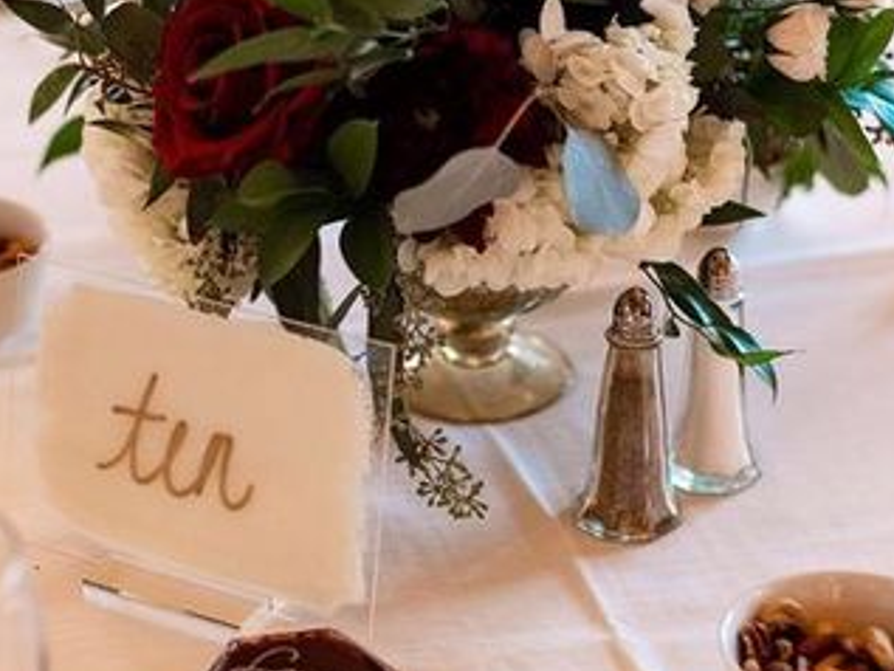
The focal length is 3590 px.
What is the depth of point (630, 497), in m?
1.561
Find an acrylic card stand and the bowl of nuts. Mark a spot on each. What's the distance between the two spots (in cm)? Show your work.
Acrylic card stand: pixel (204, 458), depth: about 149.7 cm
Bowl of nuts: pixel (850, 669), depth: about 140.8 cm
Offset in the image plane: about 26.9 cm
Depth offset = 149.7 - 140.8 = 8.9 cm
Total distance = sqrt(offset in the image plane^2 + depth offset^2) = sqrt(26.9^2 + 8.9^2) = 28.3 cm
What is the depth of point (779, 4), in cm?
154.4
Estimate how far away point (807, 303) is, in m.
1.772
